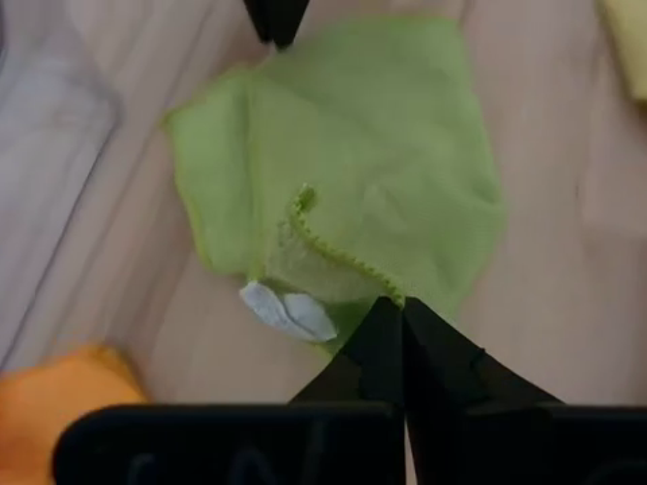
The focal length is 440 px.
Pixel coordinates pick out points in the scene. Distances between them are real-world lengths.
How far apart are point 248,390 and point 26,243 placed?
0.484ft

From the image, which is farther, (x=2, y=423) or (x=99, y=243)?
(x=99, y=243)

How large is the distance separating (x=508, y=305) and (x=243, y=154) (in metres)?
0.17

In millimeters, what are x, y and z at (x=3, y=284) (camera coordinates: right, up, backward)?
(-168, -22, -243)

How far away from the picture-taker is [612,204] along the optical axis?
9.21 inches

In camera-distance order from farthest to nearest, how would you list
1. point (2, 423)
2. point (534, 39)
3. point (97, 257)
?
1. point (534, 39)
2. point (97, 257)
3. point (2, 423)

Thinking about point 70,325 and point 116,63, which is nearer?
point 70,325

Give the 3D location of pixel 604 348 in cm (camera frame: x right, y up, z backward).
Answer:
(14.4, -5.4, -21.0)

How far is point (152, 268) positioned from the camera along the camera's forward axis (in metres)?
0.24

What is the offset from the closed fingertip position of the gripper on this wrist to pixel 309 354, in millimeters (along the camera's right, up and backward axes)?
(-26, -36, -112)

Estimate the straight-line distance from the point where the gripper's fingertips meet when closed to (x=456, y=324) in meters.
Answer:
0.12

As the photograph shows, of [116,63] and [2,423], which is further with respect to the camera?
[116,63]

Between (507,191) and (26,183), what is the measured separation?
0.27 meters

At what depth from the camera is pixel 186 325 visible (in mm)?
229

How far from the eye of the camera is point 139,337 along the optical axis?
22.9 centimetres

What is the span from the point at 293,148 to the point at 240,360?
117mm

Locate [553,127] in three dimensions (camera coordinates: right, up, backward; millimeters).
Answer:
(138, 70, -252)

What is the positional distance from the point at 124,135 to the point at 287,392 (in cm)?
17.7

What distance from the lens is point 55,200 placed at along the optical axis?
0.843ft

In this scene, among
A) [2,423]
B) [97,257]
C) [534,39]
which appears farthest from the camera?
[534,39]

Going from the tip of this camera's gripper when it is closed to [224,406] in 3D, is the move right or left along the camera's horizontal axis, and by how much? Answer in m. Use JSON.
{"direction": "left", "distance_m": 0.028}

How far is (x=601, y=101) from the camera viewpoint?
0.837ft

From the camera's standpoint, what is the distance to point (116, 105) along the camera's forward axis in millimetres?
275

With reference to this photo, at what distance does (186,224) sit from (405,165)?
0.409 ft

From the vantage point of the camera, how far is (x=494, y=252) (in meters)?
0.23

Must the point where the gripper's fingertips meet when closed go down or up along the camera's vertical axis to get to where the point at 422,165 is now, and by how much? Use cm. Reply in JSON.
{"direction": "up", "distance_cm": 6.3}

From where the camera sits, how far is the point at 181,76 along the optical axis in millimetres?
279
